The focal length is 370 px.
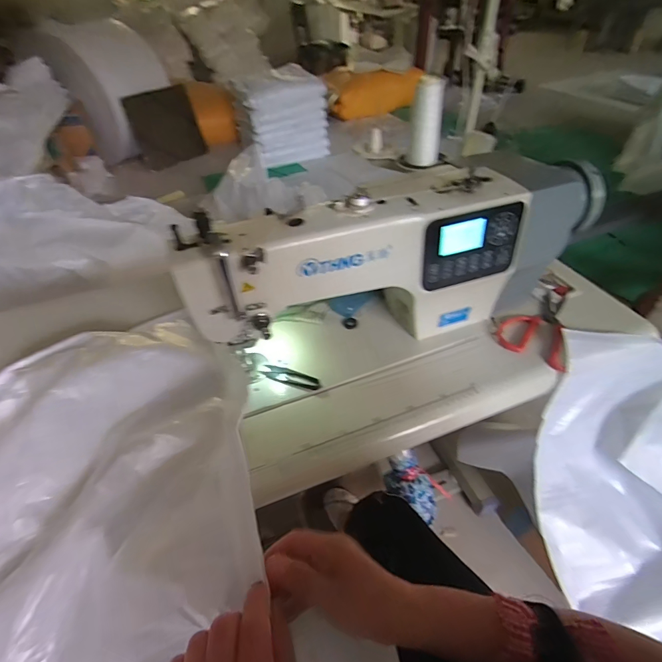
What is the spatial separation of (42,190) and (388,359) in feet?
5.192

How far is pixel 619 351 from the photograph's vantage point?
0.593 metres

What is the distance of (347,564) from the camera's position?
0.319 m

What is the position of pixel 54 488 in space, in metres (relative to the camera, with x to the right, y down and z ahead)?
(-0.326, 0.186, 0.438)

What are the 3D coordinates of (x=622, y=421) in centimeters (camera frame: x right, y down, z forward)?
(50.6, 15.7, 64.7)

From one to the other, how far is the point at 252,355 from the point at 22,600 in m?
0.373

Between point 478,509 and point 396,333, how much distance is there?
77.3cm

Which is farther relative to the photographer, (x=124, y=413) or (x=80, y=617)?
(x=124, y=413)

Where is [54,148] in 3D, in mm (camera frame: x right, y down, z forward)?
(-1599, -1054, 2152)

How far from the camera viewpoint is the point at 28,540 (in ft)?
1.359

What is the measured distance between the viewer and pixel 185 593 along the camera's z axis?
32.9 cm

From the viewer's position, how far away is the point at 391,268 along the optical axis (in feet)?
1.614

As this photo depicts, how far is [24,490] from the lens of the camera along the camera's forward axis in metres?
0.430

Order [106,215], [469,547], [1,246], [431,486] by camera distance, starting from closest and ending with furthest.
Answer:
[431,486], [469,547], [1,246], [106,215]

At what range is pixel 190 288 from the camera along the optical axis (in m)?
0.417

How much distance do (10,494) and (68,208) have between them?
1.405 m

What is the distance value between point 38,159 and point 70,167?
1.352ft

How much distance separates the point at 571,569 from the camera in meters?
0.568

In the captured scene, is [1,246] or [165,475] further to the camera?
[1,246]

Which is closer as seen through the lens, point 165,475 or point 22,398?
point 165,475

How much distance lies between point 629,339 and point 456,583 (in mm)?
457

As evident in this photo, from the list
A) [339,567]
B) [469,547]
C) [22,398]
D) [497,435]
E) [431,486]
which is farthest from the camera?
[469,547]

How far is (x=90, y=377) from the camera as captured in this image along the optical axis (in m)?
0.506
